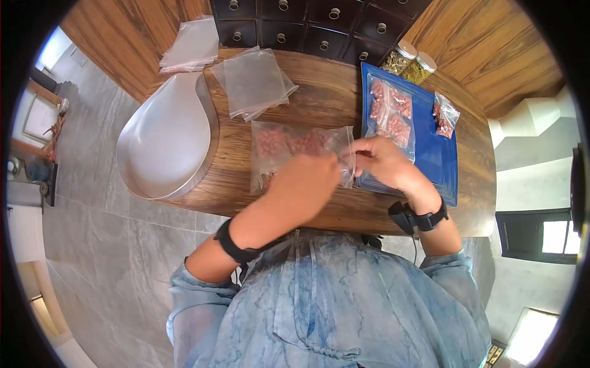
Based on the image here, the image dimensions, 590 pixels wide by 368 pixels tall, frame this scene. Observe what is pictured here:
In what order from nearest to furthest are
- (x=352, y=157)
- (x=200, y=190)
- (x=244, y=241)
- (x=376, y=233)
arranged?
(x=244, y=241), (x=352, y=157), (x=200, y=190), (x=376, y=233)

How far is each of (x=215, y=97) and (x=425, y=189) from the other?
42.5 centimetres

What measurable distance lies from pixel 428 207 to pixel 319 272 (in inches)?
7.40

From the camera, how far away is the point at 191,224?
3.339 feet

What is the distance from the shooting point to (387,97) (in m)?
0.35

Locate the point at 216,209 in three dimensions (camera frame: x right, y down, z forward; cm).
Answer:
(-14.9, 3.5, 32.7)

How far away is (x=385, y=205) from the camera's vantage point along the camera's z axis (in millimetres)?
360

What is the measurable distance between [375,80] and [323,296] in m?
0.44

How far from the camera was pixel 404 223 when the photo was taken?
11.53 inches

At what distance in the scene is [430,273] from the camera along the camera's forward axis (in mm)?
251

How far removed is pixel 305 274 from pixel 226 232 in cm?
11.5

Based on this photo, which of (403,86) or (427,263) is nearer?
(427,263)

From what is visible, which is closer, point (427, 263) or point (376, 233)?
point (427, 263)

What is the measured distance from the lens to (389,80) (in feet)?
1.22

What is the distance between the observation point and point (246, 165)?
1.112ft

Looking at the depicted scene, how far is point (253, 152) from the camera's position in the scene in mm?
328

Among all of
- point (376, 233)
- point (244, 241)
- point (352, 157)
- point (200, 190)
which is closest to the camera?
point (244, 241)

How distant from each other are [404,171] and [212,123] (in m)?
0.35

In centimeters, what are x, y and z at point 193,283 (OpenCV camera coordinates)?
(-15.4, 13.9, 22.8)

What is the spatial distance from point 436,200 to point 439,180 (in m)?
0.22

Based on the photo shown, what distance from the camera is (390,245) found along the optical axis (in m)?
1.15

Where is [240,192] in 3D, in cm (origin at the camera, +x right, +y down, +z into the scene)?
(-10.3, 0.2, 33.5)

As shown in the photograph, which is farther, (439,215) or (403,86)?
(403,86)
